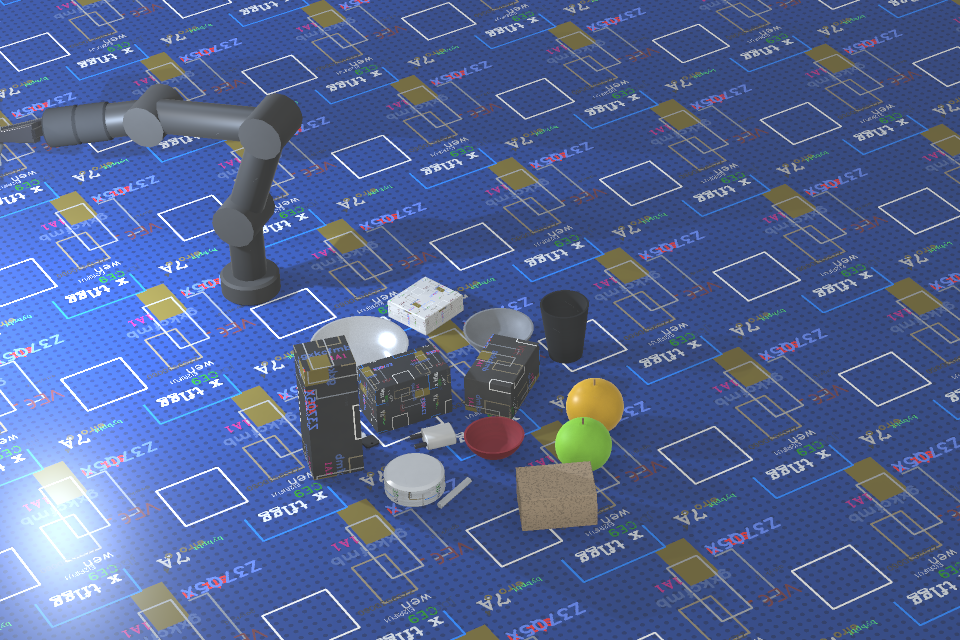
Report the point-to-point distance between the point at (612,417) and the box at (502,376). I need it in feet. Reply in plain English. Around 0.6 feet, point to point.
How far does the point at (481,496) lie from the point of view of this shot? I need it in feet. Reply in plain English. About 13.6 feet from the camera.
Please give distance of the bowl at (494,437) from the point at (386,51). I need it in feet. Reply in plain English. Somewhere around 3.7 feet.
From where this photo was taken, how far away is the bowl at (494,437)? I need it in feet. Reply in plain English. I'd say 13.9 feet.
